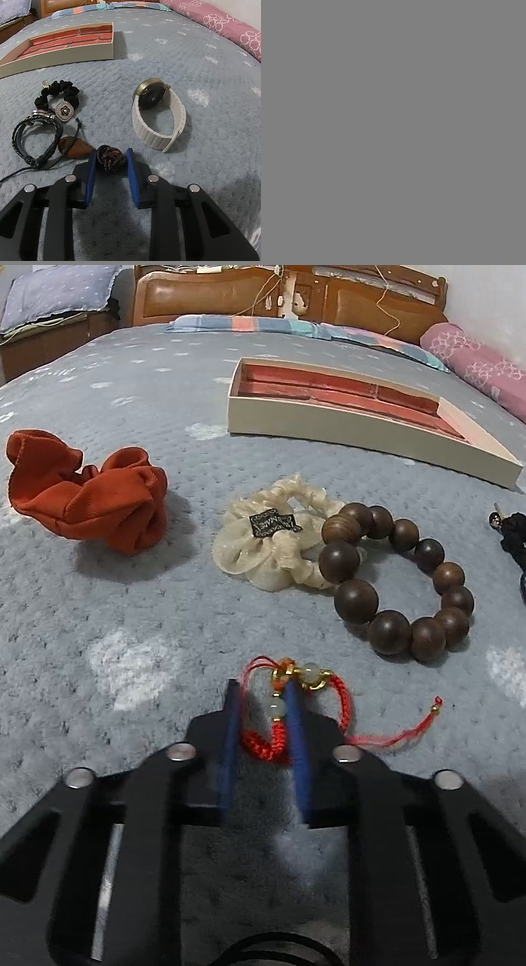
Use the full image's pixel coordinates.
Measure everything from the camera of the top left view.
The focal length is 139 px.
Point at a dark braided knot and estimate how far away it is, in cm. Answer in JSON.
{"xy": [110, 160], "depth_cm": 11.1}
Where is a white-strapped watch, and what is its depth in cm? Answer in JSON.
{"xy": [139, 126], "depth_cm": 12.3}
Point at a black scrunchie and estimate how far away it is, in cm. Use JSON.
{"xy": [67, 94], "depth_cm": 17.0}
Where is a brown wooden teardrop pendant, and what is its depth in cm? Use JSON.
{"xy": [74, 146], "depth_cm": 13.0}
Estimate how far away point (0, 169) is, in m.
0.115
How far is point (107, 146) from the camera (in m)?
0.122
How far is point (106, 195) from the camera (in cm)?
9.9
